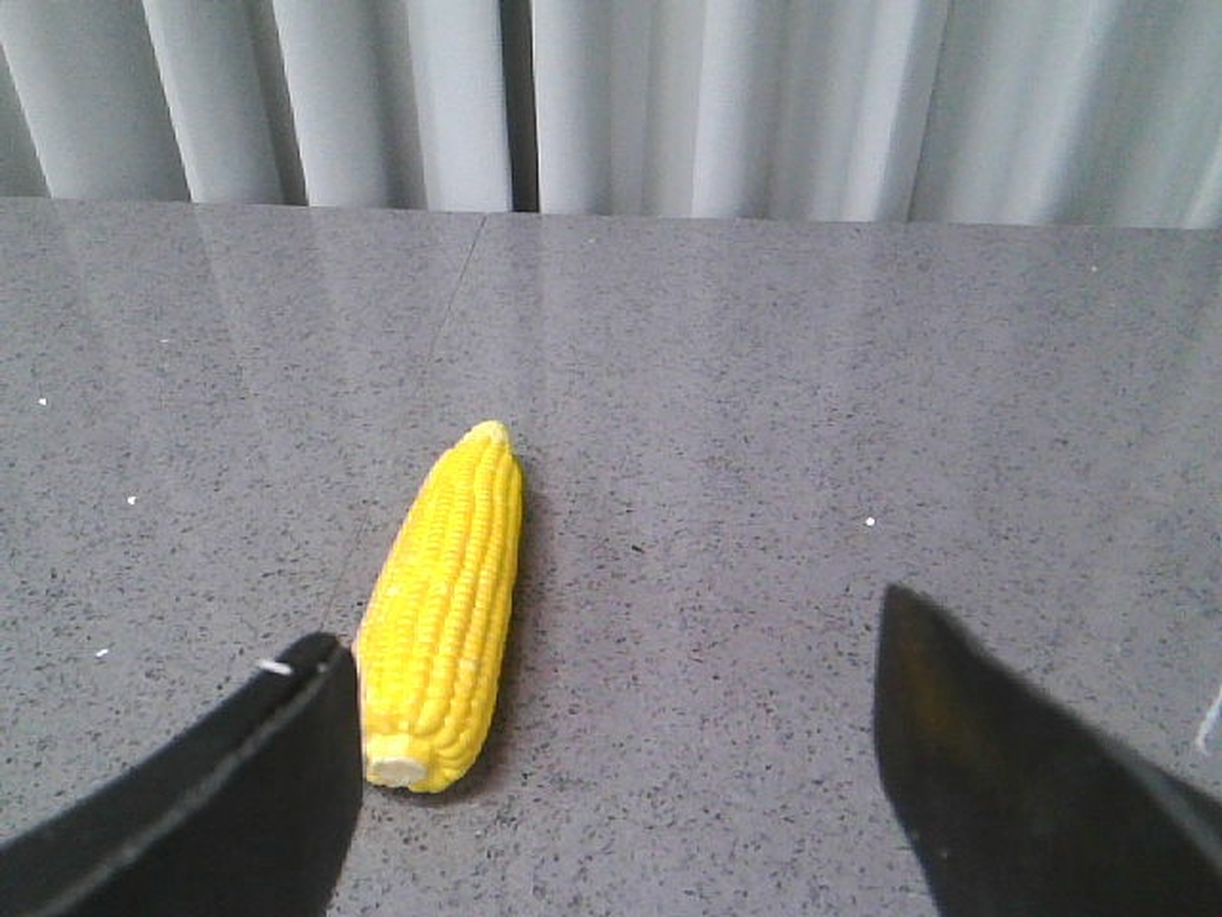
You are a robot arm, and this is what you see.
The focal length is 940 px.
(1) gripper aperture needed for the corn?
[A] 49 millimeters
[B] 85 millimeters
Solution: [A] 49 millimeters
